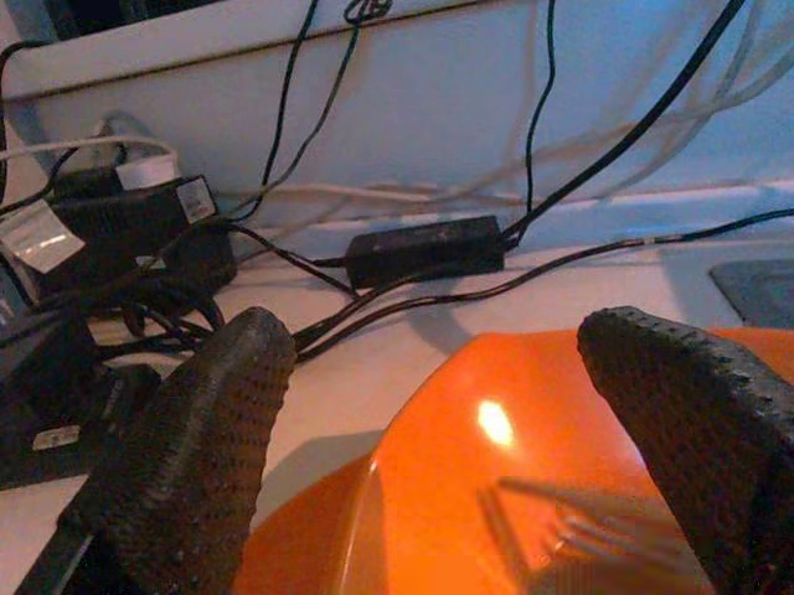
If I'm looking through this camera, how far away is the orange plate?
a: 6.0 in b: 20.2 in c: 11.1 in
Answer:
a
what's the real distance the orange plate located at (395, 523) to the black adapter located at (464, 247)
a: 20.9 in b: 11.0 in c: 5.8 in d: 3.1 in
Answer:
b
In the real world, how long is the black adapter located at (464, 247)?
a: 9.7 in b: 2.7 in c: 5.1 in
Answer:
c
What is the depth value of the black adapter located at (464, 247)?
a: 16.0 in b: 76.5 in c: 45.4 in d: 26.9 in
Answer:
a
